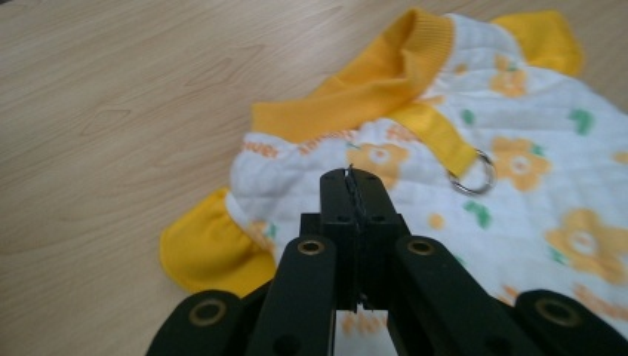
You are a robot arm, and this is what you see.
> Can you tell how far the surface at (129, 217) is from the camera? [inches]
6.5 in
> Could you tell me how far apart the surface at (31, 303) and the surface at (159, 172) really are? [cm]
8.1 cm
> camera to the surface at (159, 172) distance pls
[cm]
17.9 cm
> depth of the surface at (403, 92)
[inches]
6.8 in
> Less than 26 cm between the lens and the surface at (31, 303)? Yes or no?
Yes
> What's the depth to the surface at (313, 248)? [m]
0.072 m
